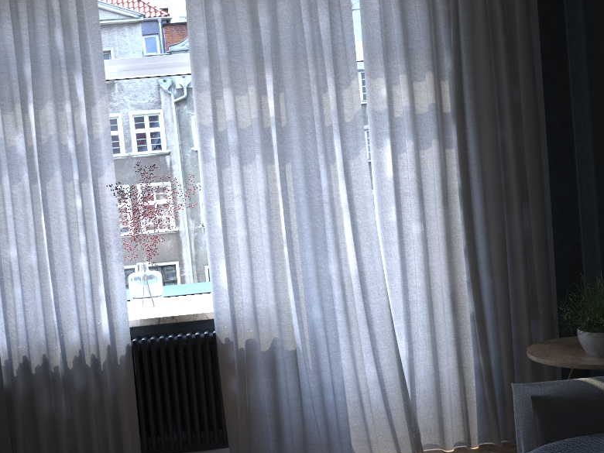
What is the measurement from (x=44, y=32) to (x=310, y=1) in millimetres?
1338

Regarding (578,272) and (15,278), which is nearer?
(15,278)

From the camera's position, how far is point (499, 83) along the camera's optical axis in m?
3.61

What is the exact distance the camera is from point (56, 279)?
134 inches

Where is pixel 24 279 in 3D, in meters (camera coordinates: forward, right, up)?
(3.41, -1.38, -0.26)

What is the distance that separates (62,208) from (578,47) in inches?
112

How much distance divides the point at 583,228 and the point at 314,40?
1.81 m

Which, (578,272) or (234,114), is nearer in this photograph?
(234,114)

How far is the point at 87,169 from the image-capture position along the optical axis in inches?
136

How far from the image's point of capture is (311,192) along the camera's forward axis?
3.51 metres

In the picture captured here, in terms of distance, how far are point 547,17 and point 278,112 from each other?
161 cm

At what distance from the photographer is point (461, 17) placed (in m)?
3.61

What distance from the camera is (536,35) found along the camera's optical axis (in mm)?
3656

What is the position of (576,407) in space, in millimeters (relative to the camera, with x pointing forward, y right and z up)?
(2451, 983, -649)

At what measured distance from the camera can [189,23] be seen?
3.51m

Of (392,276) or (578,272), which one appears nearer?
(392,276)

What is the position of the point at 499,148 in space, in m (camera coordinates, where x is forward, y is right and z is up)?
(3.58, 1.02, 0.41)

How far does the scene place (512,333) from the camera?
364cm

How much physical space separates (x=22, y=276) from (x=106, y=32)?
1427 mm

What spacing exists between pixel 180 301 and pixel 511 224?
6.09ft

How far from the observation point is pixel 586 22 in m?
3.62
